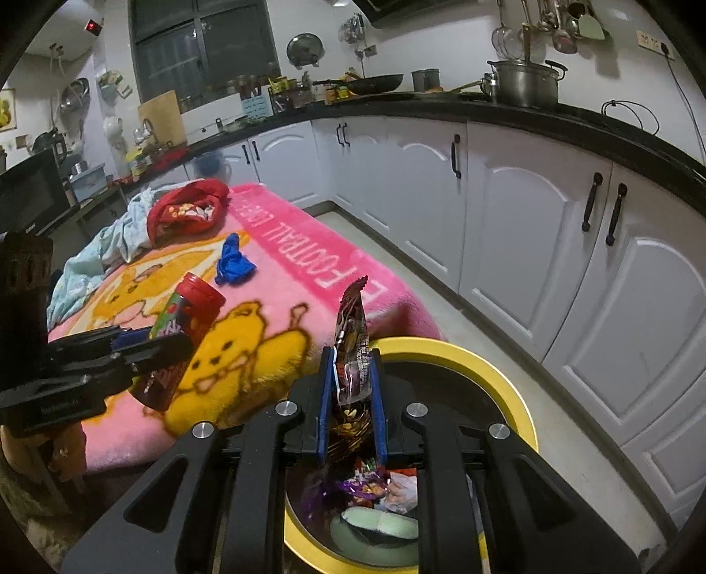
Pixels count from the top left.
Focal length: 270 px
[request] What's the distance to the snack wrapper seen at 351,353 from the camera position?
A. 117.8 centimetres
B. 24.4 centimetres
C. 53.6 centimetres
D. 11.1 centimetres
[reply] D
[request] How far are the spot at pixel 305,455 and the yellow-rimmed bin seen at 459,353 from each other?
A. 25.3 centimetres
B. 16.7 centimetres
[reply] A
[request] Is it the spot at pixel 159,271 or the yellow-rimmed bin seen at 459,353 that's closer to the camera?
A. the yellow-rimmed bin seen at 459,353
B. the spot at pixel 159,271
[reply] A
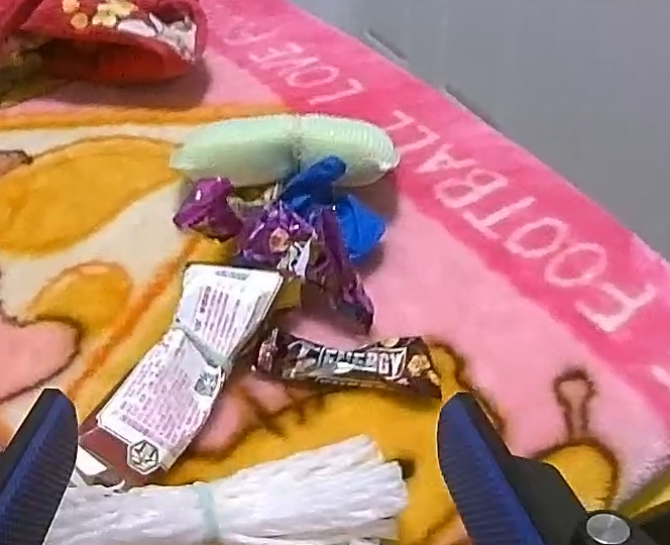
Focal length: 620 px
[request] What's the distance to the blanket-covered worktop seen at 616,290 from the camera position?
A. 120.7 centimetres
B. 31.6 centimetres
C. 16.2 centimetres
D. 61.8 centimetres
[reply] B
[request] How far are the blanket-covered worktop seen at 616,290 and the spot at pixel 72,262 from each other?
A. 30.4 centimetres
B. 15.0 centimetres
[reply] A
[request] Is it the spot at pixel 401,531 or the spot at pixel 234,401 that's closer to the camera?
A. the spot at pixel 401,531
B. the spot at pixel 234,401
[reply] A
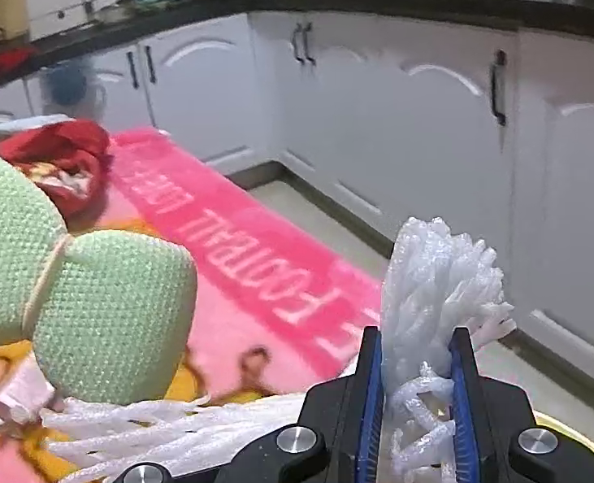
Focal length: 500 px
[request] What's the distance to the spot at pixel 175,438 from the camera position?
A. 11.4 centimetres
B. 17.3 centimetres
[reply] A
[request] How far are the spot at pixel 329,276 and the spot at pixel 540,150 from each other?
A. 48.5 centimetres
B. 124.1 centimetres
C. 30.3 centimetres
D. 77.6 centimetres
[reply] A
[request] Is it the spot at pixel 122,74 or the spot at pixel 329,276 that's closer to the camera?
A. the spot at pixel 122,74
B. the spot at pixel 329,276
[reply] B
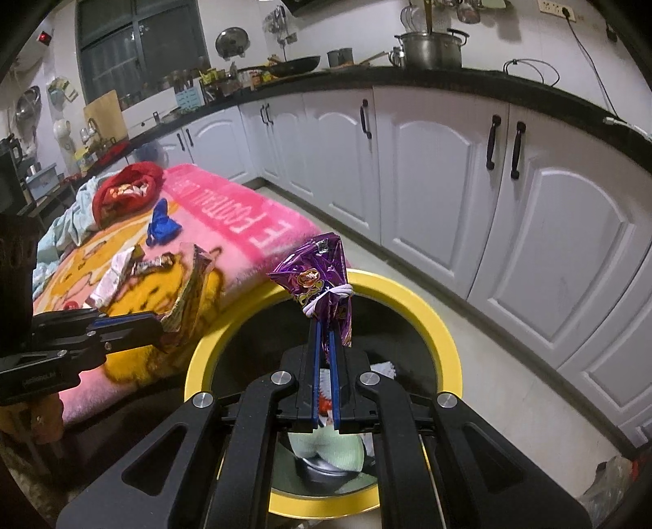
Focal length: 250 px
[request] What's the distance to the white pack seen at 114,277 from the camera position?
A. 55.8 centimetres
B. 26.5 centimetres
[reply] B
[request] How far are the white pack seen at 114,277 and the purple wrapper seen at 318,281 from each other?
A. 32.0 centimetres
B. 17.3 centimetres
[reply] A
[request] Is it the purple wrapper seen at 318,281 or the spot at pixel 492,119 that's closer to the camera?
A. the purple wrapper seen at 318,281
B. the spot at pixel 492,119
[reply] A
